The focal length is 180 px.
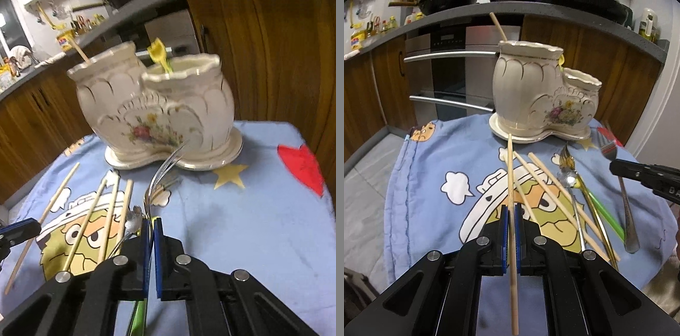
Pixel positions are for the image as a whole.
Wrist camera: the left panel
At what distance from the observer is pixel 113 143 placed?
209 mm

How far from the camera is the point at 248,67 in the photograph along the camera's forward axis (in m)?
0.325

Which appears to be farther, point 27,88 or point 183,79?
point 27,88

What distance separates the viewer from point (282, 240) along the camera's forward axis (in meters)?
0.131

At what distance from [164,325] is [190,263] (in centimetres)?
8.2

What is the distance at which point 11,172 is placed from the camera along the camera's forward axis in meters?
1.024

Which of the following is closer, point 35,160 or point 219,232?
point 219,232

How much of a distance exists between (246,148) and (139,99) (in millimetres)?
144

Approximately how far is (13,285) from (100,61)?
0.296 metres

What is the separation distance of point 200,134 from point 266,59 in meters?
0.272

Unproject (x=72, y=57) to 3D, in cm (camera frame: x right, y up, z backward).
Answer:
(-64.7, 79.8, -99.4)

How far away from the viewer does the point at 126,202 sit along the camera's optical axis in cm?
20.9

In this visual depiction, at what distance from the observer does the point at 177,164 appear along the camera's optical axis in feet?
0.668

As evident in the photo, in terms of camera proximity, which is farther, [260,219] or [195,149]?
[195,149]

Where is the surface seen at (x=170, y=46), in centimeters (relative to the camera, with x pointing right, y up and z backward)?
(1.6, 35.6, -45.2)

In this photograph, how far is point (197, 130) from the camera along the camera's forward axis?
6.46 inches

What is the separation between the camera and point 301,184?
0.163m
